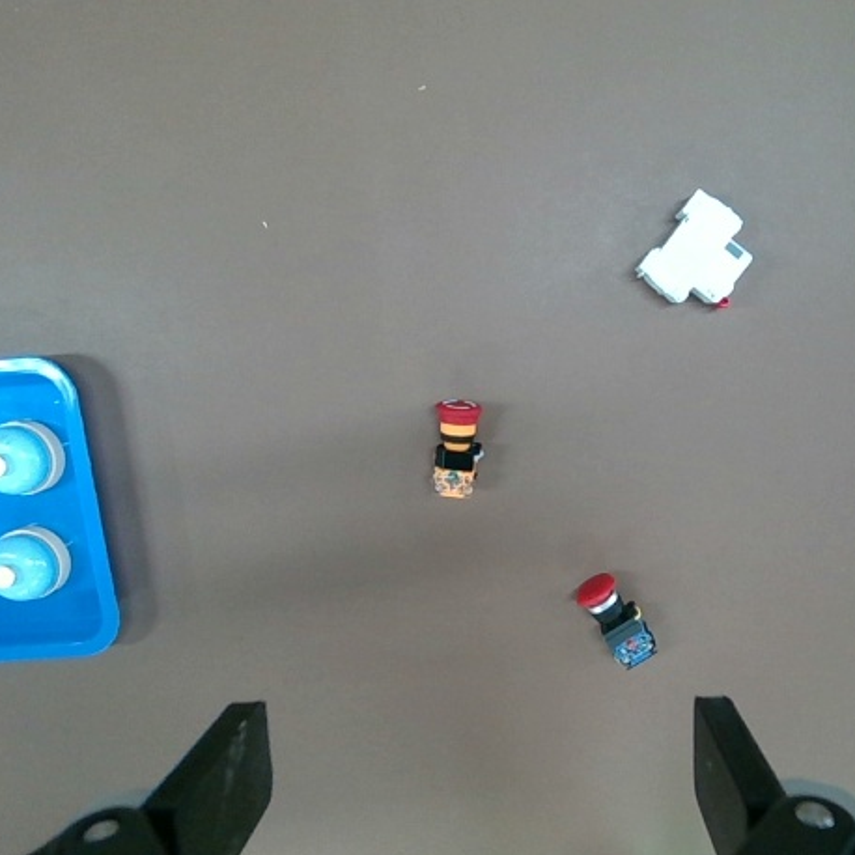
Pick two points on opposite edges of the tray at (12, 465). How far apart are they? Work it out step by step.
Real span: about 26.3 cm
Edge pixels: (6, 358), (24, 658)
Apparent span = sqrt((24 - 6)^2 + (658 - 358)^2) = 301 px
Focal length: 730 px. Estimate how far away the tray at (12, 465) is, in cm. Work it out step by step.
Distance = focal length * real span / apparent span = 730 * 26.3 / 301 = 63.8 cm
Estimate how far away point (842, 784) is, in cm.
66.1
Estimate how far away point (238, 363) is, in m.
0.609
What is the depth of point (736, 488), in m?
0.613
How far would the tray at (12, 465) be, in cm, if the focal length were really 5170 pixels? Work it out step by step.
Distance = focal length * real span / apparent span = 5170 * 26.3 / 301 = 451.7 cm
